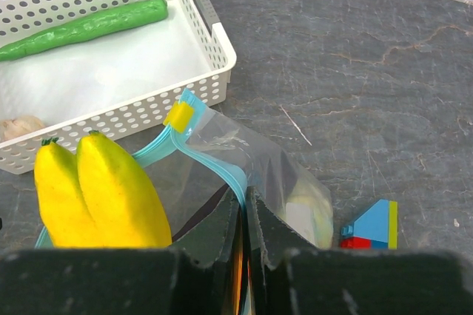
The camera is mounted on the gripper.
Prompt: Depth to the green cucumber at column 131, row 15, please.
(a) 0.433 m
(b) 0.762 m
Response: (a)

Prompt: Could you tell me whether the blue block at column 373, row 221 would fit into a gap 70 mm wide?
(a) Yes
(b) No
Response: (a)

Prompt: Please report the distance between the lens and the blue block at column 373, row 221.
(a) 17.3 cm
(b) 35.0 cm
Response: (b)

